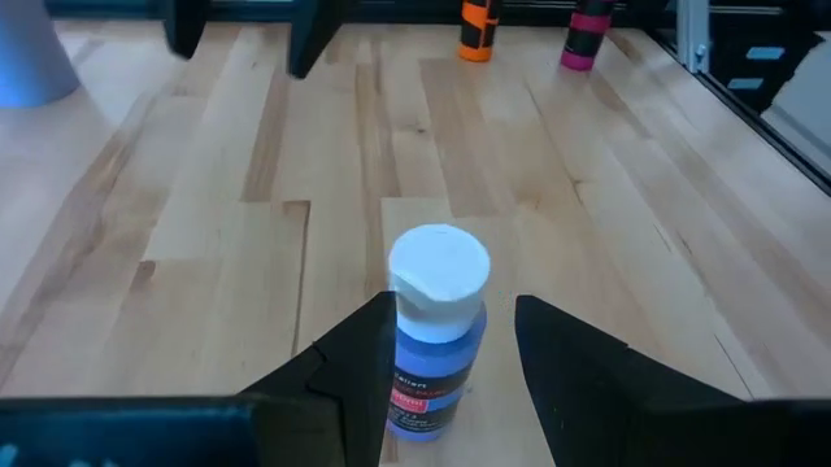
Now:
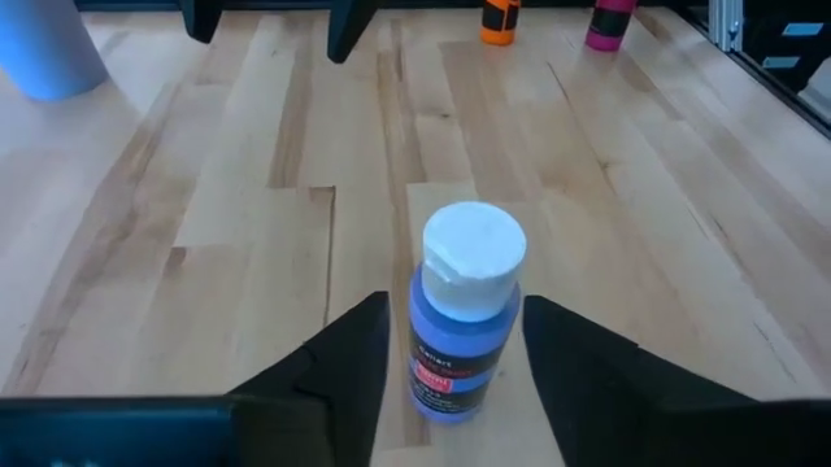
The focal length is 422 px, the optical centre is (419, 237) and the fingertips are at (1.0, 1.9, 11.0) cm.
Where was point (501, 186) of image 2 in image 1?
[475, 201]
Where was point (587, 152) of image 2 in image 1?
[559, 170]
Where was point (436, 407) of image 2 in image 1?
[411, 428]
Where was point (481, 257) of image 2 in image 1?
[447, 279]
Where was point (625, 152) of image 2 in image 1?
[596, 170]
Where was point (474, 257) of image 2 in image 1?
[441, 280]
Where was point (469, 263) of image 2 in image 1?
[436, 287]
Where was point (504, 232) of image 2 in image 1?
[468, 255]
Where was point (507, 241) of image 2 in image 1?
[471, 264]
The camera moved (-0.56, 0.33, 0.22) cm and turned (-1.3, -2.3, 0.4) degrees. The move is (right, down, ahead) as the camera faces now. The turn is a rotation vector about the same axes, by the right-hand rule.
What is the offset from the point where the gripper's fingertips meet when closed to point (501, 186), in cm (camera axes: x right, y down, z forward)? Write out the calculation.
Match in image 1: (475, 201)
Lens distortion: small
Without the rotation = (475, 201) rotated by (1.3, 2.3, -0.4) degrees = (492, 191)
Disparity in x = 492 − 501 = -9 px, too small to triangulate
Depth by eye ≈ 26.8 cm
Right of the camera = (x − centre x) × depth ÷ focal length = (501 − 419) × 26.8 ÷ 422 = 5.2 cm
Down from the camera = (y − centre y) × depth ÷ focal length = (186 − 237) × 26.8 ÷ 422 = -3.2 cm
Offset = (right, down, depth) − fingertips = (5.2, -3.2, 26.8) − (1.0, 1.9, 11.0) = (4.2, -5.1, 15.8) cm
If I closed now, would that point be between the fingertips? no
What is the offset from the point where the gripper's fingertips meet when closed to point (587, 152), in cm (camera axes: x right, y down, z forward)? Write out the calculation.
Match in image 1: (559, 170)
Lens distortion: small
Without the rotation = (559, 170) rotated by (1.3, 2.3, -0.4) degrees = (578, 158)
Disparity in x = 578 − 587 = -9 px, too small to triangulate
Depth by eye ≈ 29.5 cm
Right of the camera = (x − centre x) × depth ÷ focal length = (587 − 419) × 29.5 ÷ 422 = 11.7 cm
Down from the camera = (y − centre y) × depth ÷ focal length = (152 − 237) × 29.5 ÷ 422 = -5.9 cm
Offset = (right, down, depth) − fingertips = (11.7, -5.9, 29.5) − (1.0, 1.9, 11.0) = (10.7, -7.8, 18.5) cm
If I closed now, would that point be between the fingertips? no
